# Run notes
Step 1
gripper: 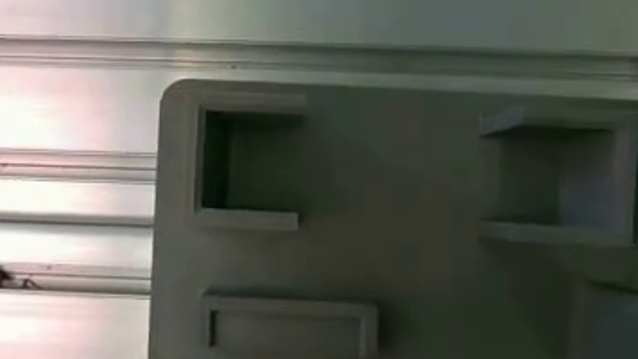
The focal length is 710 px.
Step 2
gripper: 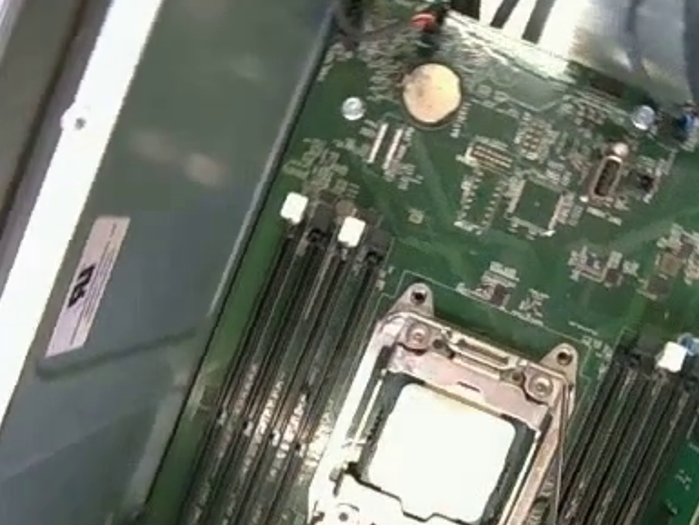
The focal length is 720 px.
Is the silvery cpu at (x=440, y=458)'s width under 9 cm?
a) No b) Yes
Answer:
b
